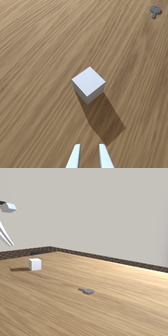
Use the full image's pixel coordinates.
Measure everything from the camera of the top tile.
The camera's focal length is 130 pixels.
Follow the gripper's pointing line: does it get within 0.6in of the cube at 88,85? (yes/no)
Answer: No.
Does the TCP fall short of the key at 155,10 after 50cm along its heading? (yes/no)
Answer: No.
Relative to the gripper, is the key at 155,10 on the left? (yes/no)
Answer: No.
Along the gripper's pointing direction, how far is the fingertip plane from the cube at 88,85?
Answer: 9.2cm in the pointing direction.
